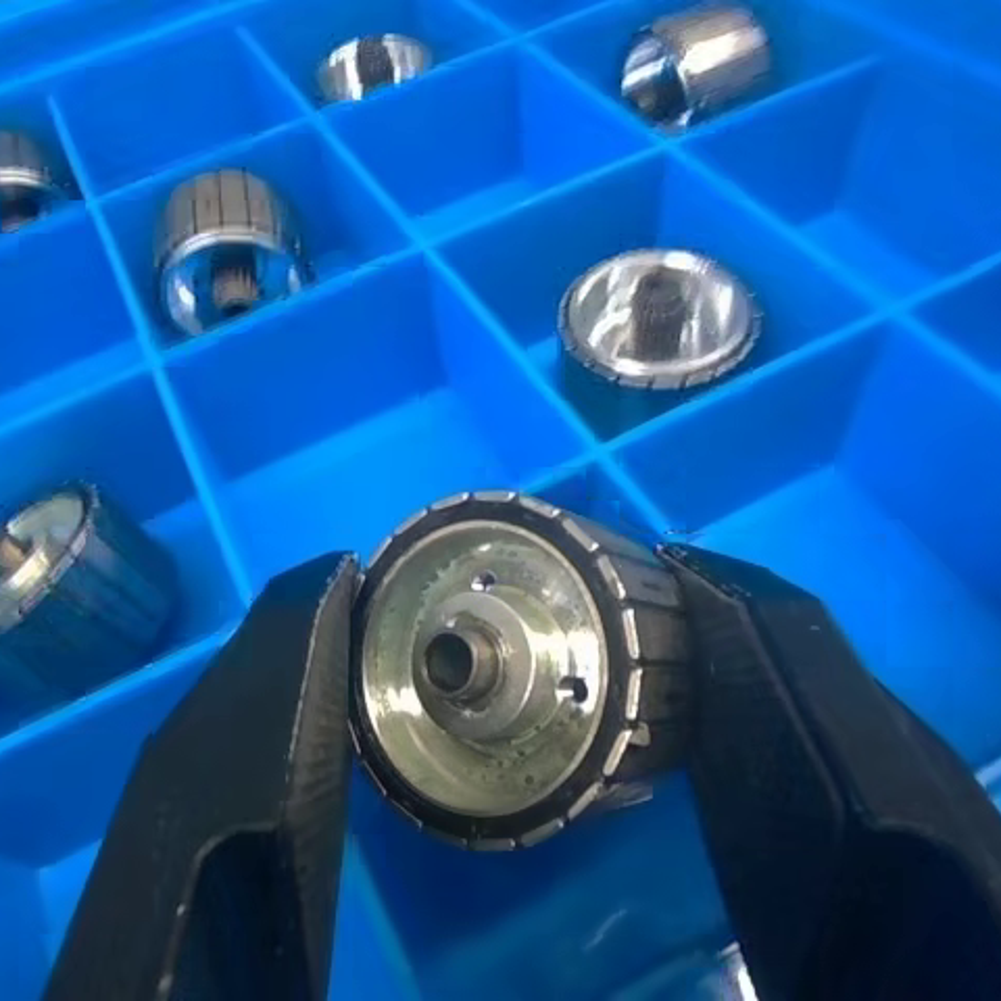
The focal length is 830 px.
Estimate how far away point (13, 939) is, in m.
0.11
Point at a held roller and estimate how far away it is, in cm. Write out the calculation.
Pixel: (507, 672)
Edges: (519, 497), (519, 845)
Apparent span = 845 − 497 = 348 px
Physical span ≈ 3.9 cm
Distance from the camera = focal length × physical span / apparent span = 830 × 3.9 / 348 = 9.3 cm
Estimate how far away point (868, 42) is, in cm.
16.3
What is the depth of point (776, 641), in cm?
7.6
